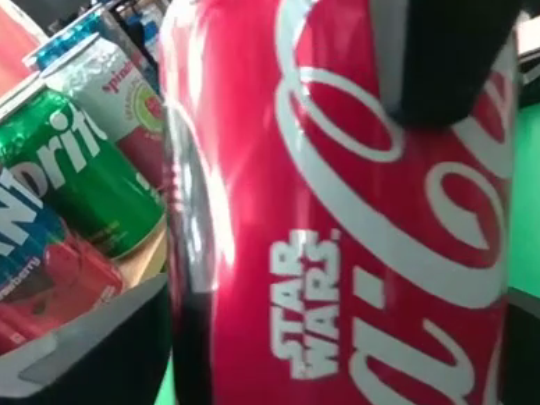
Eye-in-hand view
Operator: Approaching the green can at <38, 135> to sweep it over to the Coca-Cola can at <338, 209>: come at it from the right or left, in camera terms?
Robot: Left.
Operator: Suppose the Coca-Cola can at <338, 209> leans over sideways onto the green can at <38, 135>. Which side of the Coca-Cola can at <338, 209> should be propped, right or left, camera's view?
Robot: Left.
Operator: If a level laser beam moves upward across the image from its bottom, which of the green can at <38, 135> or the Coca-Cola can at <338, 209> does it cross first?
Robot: The Coca-Cola can.
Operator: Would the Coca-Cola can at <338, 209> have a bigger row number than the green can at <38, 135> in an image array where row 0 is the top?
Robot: Yes.
